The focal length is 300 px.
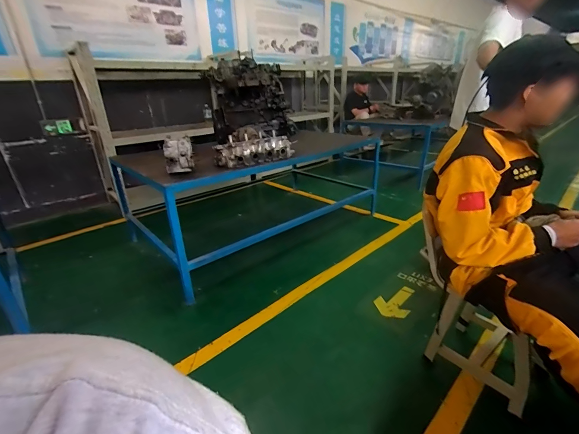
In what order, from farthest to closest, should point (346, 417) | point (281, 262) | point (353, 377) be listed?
point (281, 262) → point (353, 377) → point (346, 417)

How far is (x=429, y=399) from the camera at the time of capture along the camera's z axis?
1186mm

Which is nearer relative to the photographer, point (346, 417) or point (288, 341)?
point (346, 417)

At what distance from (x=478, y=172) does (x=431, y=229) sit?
0.341 m

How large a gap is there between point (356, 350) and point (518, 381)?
0.607 m

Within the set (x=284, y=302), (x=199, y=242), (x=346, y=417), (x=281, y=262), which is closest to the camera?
(x=346, y=417)

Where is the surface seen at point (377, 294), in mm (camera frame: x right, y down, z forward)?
(523, 457, 1759)

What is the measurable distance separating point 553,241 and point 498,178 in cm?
25.8

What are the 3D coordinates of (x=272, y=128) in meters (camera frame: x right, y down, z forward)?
(-0.116, -0.620, 2.077)

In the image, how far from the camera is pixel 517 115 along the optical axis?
0.866 metres

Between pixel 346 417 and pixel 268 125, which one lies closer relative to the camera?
pixel 346 417

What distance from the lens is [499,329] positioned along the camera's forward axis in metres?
1.296

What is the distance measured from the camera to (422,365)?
52.56 inches

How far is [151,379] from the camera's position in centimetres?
13.8

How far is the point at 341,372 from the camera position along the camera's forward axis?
129.6cm

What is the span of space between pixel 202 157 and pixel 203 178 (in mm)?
232

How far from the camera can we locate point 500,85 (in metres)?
0.899

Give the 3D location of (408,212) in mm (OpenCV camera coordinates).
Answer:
(1111, -43, 2768)

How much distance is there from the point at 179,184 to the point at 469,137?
4.127 feet

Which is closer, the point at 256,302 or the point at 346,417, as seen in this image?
the point at 346,417

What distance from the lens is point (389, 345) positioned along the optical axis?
143.8cm

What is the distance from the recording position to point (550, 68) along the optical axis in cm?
81.1

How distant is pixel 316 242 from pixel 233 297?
749 millimetres
